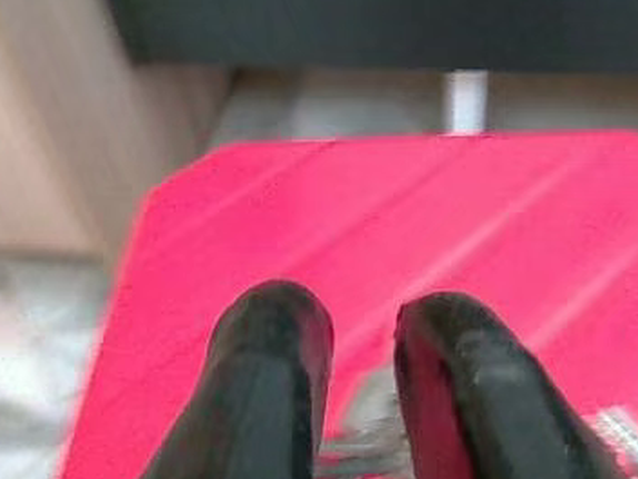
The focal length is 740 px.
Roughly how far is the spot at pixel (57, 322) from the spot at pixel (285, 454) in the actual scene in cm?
85.3 centimetres
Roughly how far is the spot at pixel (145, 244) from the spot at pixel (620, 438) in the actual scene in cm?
20.4 centimetres
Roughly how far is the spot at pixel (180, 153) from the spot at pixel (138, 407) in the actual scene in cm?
69.5 centimetres
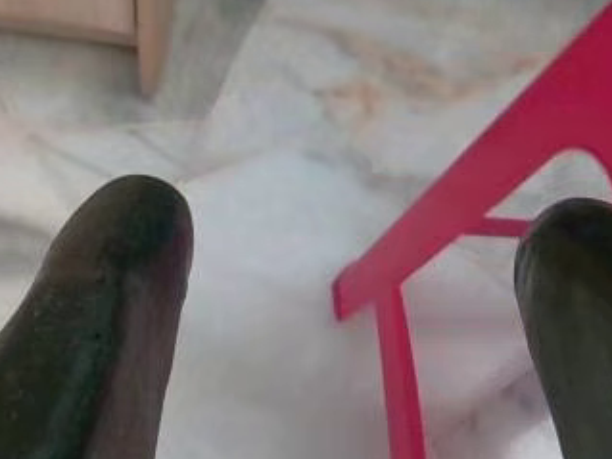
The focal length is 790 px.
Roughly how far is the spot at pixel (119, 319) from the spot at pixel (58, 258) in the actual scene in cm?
1.5 centimetres
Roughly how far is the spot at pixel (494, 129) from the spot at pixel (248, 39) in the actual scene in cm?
44.1 centimetres
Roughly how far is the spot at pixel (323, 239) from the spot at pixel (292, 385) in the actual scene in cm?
14.3 centimetres
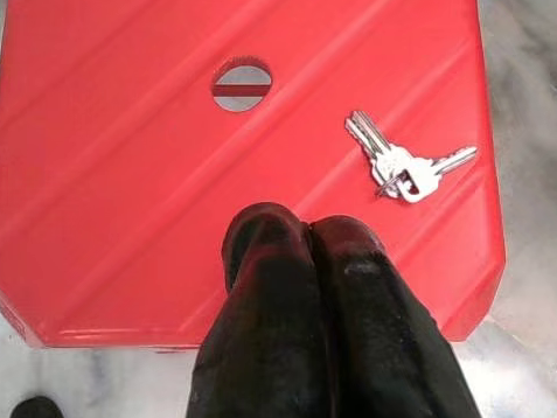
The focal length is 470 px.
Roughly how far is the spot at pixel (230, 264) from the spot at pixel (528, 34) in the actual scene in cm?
79.6 centimetres
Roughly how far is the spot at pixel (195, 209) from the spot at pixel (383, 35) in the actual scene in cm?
13.2 centimetres
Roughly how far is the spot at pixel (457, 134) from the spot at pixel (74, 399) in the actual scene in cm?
60.9 centimetres
